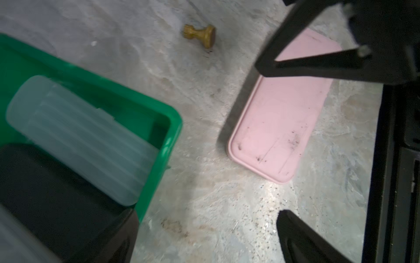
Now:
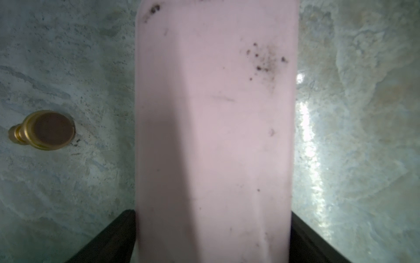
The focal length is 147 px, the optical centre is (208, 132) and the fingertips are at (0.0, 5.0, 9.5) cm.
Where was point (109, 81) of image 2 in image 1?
[242, 35]
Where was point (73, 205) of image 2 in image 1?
[190, 80]
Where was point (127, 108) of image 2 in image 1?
[246, 51]
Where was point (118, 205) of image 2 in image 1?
[218, 92]
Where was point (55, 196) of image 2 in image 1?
[180, 70]
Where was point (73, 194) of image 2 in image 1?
[193, 75]
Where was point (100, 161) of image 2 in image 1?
[219, 67]
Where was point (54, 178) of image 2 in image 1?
[185, 61]
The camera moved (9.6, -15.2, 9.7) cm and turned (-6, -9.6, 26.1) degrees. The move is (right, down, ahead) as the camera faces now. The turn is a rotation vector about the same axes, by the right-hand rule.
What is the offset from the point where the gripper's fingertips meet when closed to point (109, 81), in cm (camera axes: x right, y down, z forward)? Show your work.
Match in image 1: (242, 35)
Lens distortion: small
Without the rotation = (242, 35) rotated by (6, 9.6, -26.1) degrees = (216, -3)
Parallax in x = 216 - 109 = 107 px
Pixels from centre = 216 - 208 = 8 px
Depth = (focal length · move right - pixels from centre · move ahead) / parallax = (147 · 9.6 - 8 · 9.7) / 107 = (1411.2 - 77.6) / 107 = 1333.6 / 107 = 12.5 cm
Right of the camera ≈ -8.4 cm
Down from the camera ≈ -4.0 cm
Offset = (right, down, depth) - fingertips = (-8.4, -4.0, 12.5) - (0.0, 5.0, 9.5) = (-8.4, -9.0, 3.0) cm
Is that point where the fingertips would close? no
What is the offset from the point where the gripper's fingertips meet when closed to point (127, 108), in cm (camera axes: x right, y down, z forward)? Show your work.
Match in image 1: (246, 51)
Lens distortion: small
Without the rotation = (246, 51) rotated by (6, 9.6, -26.1) degrees = (228, 11)
Parallax in x = 228 - 127 = 101 px
Pixels from centre = 228 - 208 = 20 px
Depth = (focal length · move right - pixels from centre · move ahead) / parallax = (147 · 9.6 - 20 · 9.7) / 101 = (1411.2 - 194) / 101 = 1217.2 / 101 = 12.1 cm
Right of the camera ≈ -6.6 cm
Down from the camera ≈ -1.8 cm
Offset = (right, down, depth) - fingertips = (-6.6, -1.8, 12.1) - (0.0, 5.0, 9.5) = (-6.6, -6.8, 2.6) cm
Is that point where the fingertips would close? no
